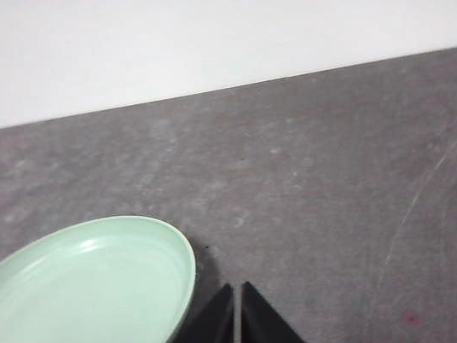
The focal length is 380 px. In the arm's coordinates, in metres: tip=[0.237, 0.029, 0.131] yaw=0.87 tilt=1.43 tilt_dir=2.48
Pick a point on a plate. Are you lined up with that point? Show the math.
Plate: pixel (76, 308)
Where the gripper would land if it went straight down: below the picture
Offset right in the picture ≈ -0.160 m
Offset up in the picture ≈ 0.133 m
Picture right, in the arm's axes = (cos(yaw), sin(yaw)) = (cos(0.87), sin(0.87)) = (0.645, 0.764)
Picture up, in the arm's axes = (-sin(yaw), cos(yaw)) = (-0.764, 0.645)
Move = offset right × picture right + offset up × picture up = -0.160 × (0.645, 0.764) + 0.133 × (-0.764, 0.645) = (-0.205, -0.036) m
New position = tip + move = (0.237, 0.029) + (-0.205, -0.036) = (0.032, -0.007) m
Length of the move = √((-0.205)² + (-0.036)²) = 0.208 m
Lined up (within 0.02 m)? 0.208 ≥ 0.02, so no
